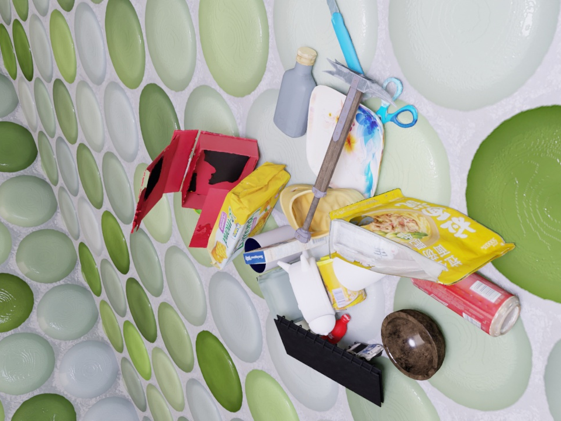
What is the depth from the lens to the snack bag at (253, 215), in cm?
112.8
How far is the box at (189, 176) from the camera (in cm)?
115.7
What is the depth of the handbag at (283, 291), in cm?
114.3
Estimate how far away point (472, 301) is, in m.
0.771
